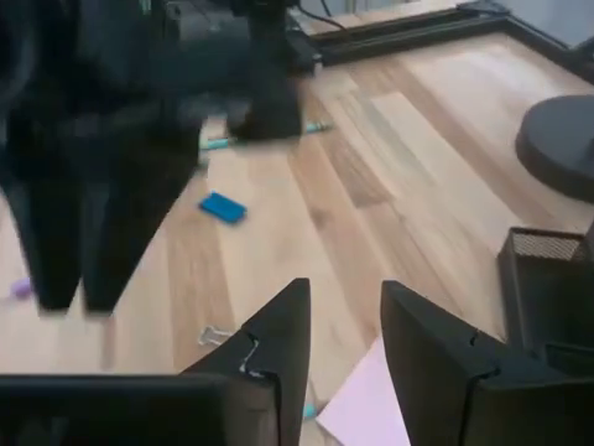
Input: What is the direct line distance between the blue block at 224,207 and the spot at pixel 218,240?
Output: 38 mm
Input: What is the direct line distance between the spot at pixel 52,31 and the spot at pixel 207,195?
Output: 273 mm
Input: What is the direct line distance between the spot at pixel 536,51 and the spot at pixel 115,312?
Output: 633 mm
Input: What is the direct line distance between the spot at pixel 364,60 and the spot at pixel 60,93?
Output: 514 mm
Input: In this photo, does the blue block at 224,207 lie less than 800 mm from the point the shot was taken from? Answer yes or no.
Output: yes
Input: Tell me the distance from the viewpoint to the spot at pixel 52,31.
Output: 139 mm
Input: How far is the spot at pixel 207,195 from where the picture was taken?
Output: 410 mm
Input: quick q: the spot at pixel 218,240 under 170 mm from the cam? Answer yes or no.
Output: no
